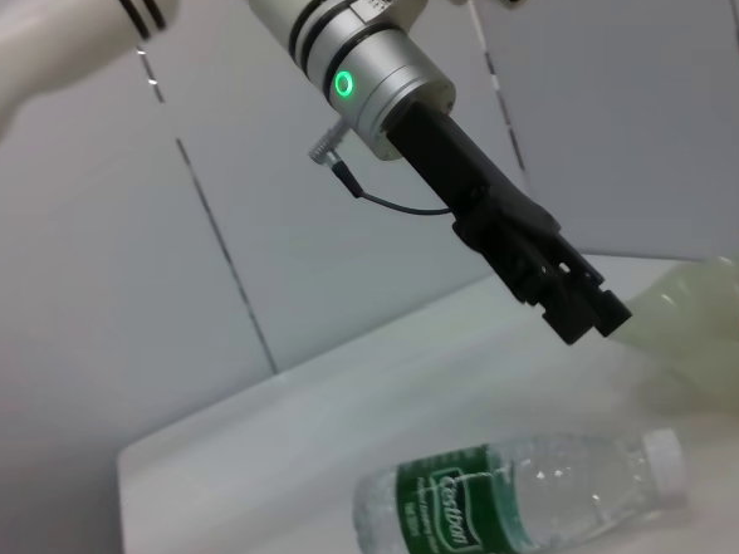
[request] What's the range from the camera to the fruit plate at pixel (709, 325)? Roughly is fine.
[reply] Approximately 22 inches.
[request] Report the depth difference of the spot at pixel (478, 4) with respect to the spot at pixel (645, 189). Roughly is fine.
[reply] Approximately 6 inches.
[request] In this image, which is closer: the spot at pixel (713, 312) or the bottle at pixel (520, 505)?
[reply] The bottle at pixel (520, 505).
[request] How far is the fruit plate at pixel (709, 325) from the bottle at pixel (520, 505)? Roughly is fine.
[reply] Approximately 10 inches.
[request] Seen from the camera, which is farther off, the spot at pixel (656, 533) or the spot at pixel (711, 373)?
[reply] The spot at pixel (711, 373).
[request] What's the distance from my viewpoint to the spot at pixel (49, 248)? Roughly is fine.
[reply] Approximately 33 inches.
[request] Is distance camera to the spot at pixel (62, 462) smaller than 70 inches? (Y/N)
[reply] Y.
